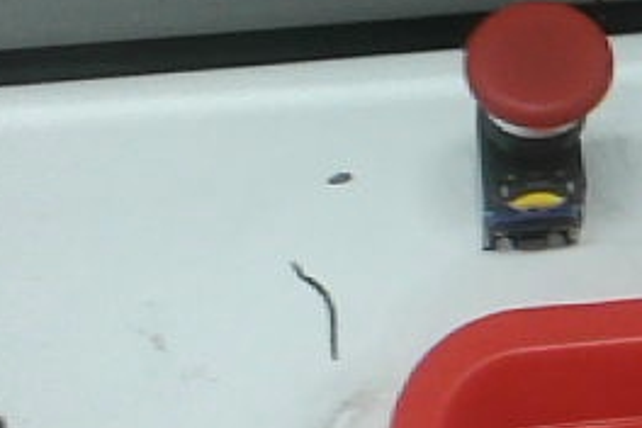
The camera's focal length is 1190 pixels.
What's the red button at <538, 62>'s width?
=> approximately 37 mm
